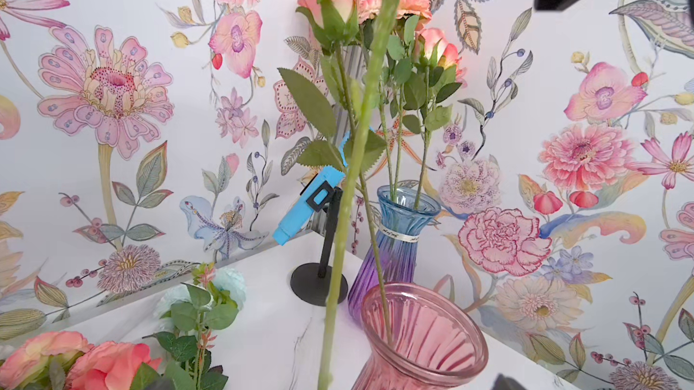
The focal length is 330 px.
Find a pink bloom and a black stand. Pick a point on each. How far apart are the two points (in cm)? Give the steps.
Pink bloom: pixel (498, 236), depth ~ 64.5 cm
Black stand: pixel (312, 275), depth ~ 63.3 cm
Gap in the image plane ~ 37.6 cm
Depth gap = 64.5 - 63.3 = 1.2 cm
Total distance = sqrt(gap in the image plane**2 + depth gap**2) = sqrt(37.6**2 + 1.2**2) = 37.6 cm
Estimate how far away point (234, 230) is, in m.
0.661
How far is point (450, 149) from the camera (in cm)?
67.0
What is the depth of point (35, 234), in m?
0.396
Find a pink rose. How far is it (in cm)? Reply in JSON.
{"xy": [99, 379], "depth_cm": 29.7}
